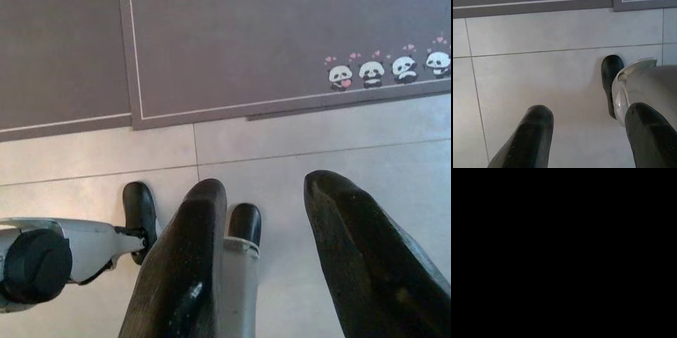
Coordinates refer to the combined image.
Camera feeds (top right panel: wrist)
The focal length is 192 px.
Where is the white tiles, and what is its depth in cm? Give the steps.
Position in the image: (542, 37)
Opposite edges: (469, 37), (661, 24)
Apparent span = √((661 − 469)² + (37 − 24)²) = 192 px
True span ≈ 56.8 cm
Distance from the camera = focal length × true span / apparent span = 192 × 56.8 / 192 = 56.8 cm
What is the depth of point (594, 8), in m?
0.541
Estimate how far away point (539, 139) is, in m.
0.069
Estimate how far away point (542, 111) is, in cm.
9.0
